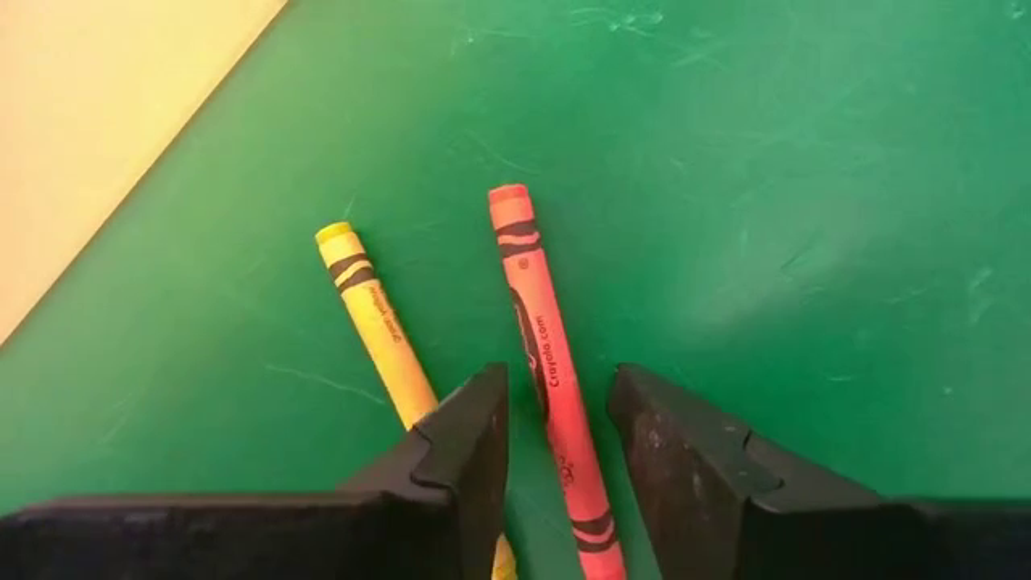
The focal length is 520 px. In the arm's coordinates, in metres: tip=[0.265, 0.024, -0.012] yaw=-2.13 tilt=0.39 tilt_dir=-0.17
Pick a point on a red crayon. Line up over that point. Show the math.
Red crayon: pixel (524, 256)
Spot straight below the gripper: (568, 385)
Offset right in the picture: about -0.008 m
Offset up in the picture: about 0.027 m
Picture right, in the arm's axes = (cos(yaw), sin(yaw)) = (cos(-2.13), sin(-2.13)) = (-0.531, -0.848)
Picture up, in the arm's axes = (-sin(yaw), cos(yaw)) = (0.848, -0.531)
Move = offset right * picture right + offset up * picture up = -0.008 * (-0.531, -0.848) + 0.027 * (0.848, -0.531) = (0.027, -0.008) m
New position = tip + move = (0.265, 0.024) + (0.027, -0.008) = (0.292, 0.016) m
Length of the move = sqrt(0.027^2 + (-0.008)^2) = 0.028 m
Already lined up (within 0.02 m)? 0.028 >= 0.02, so no
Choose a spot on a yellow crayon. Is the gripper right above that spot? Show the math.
Yellow crayon: pixel (363, 290)
Spot straight below the gripper: (568, 385)
Offset right in the picture: about -0.042 m
Offset up in the picture: about 0.021 m
Picture right, in the arm's axes = (cos(yaw), sin(yaw)) = (cos(-2.13), sin(-2.13)) = (-0.531, -0.848)
Picture up, in the arm's axes = (-sin(yaw), cos(yaw)) = (0.848, -0.531)
Move = offset right * picture right + offset up * picture up = -0.042 * (-0.531, -0.848) + 0.021 * (0.848, -0.531) = (0.040, 0.024) m
New position = tip + move = (0.265, 0.024) + (0.040, 0.024) = (0.305, 0.048) m
Length of the move = sqrt(0.040^2 + 0.024^2) = 0.047 m
Lined up (within 0.02 m)? 0.047 >= 0.02, so no
